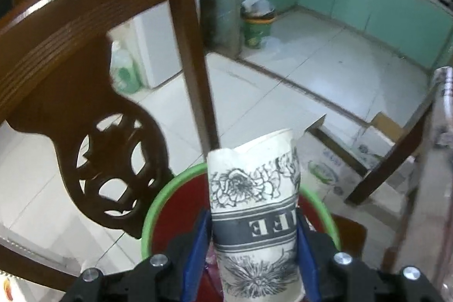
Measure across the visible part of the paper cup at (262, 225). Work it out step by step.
True size: about 3.8 cm
Edge pixels: (211, 229), (297, 223)
Size in pixels = sqrt((297 - 211)^2 + (229 - 223)^2) = 86 px
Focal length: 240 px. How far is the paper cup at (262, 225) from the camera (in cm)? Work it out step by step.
Distance from the camera = focal length * true size / size in pixels = 240 * 3.8 / 86 = 10.6 cm
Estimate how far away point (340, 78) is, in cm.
158.9
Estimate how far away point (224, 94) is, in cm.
138.5
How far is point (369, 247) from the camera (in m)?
0.901
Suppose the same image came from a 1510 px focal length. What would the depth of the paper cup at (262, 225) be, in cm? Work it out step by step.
Distance from the camera = focal length * true size / size in pixels = 1510 * 3.8 / 86 = 66.7 cm
